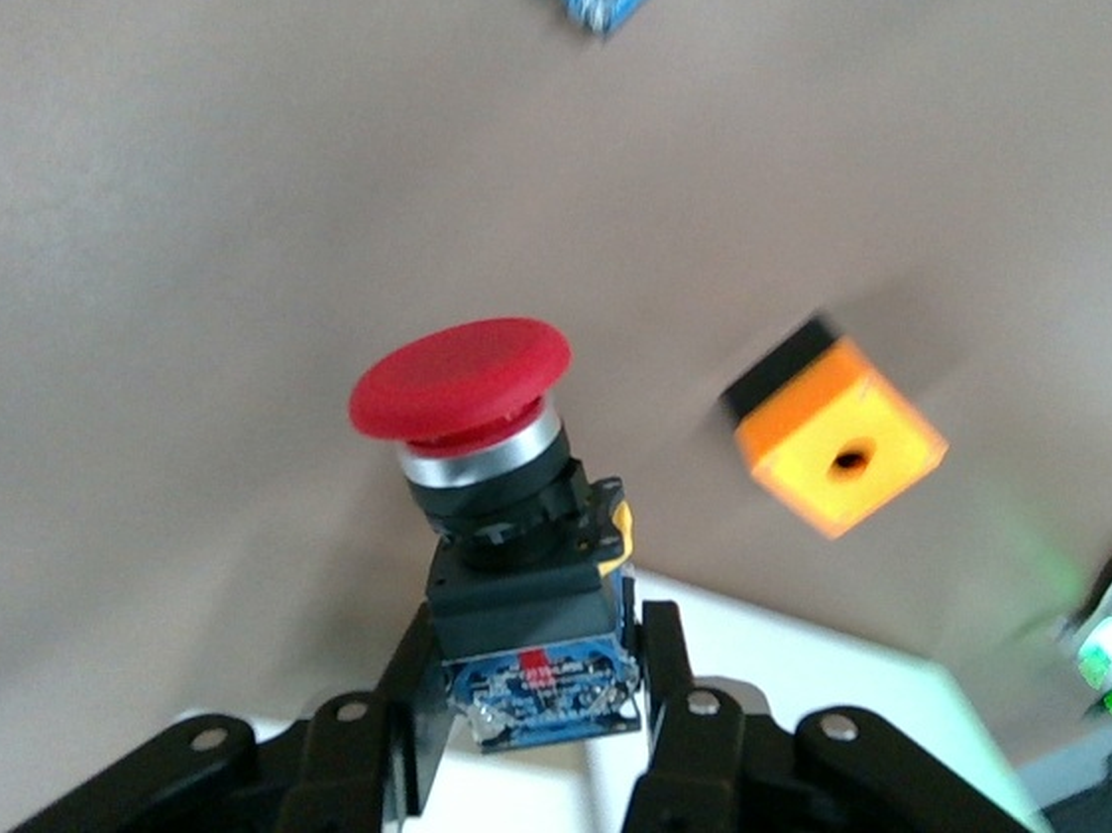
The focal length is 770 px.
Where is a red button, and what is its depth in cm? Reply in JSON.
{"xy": [466, 385], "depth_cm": 13.1}
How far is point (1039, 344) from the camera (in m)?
0.45
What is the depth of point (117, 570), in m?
0.44
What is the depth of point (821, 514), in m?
0.41
